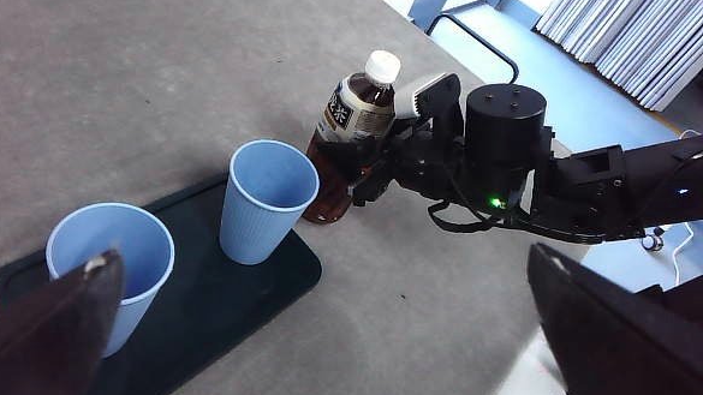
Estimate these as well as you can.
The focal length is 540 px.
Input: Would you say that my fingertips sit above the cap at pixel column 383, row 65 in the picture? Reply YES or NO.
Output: NO.
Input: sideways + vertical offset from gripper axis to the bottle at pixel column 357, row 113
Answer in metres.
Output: Right by 0.028 metres, then down by 0.098 metres.
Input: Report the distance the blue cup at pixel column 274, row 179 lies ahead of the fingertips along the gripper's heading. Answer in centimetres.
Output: 39.3 centimetres.
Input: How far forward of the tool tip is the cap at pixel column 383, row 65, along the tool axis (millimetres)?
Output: 399 millimetres.
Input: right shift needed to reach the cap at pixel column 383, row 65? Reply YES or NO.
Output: YES.
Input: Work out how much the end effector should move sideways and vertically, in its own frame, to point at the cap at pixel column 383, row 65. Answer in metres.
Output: Right by 0.052 metres, then down by 0.050 metres.
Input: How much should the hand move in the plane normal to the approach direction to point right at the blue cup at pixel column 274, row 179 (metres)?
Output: Left by 0.055 metres, then down by 0.167 metres.
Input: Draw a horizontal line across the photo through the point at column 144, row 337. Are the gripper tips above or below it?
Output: Above.
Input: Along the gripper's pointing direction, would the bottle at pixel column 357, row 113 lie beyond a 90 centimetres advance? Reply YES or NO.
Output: NO.
